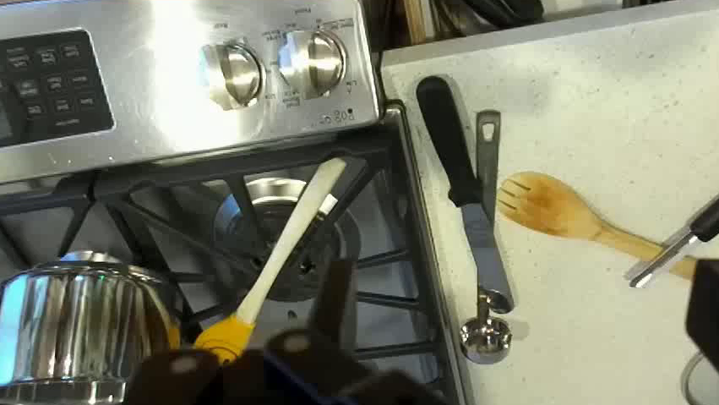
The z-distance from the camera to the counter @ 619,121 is 53.2 centimetres.
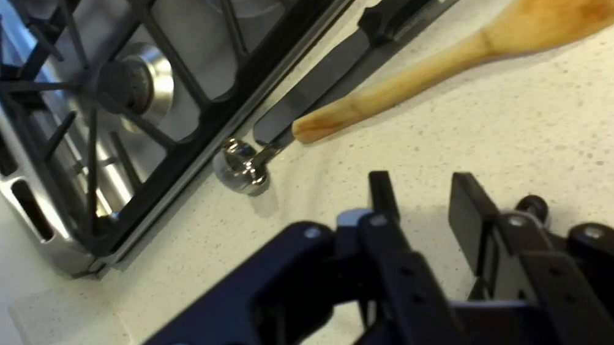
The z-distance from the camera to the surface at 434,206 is 37.8 centimetres.
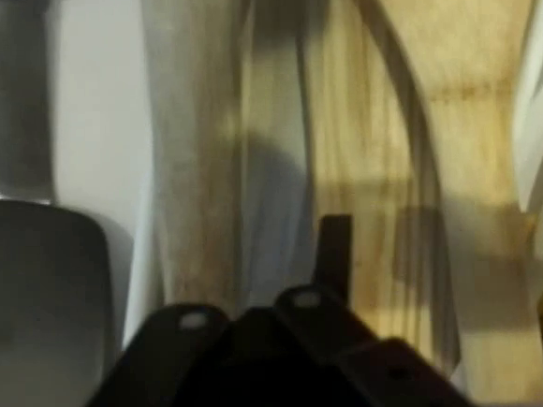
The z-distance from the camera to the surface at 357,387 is 9.1 centimetres.
